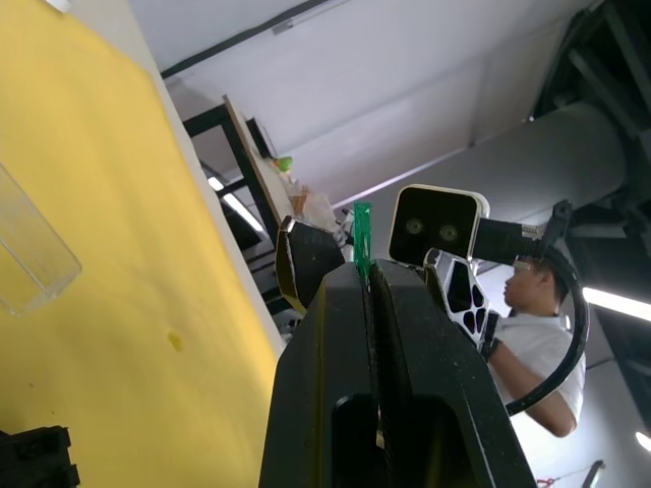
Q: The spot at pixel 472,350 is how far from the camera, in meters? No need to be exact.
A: 0.07 m
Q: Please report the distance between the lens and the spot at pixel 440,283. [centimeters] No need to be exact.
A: 17 cm
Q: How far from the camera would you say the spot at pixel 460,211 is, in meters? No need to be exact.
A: 0.21 m
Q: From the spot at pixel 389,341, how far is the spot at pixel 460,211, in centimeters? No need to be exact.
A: 16 cm
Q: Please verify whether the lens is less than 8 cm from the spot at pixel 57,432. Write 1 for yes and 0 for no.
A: 0
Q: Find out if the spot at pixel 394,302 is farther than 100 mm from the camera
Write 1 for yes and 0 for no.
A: 0
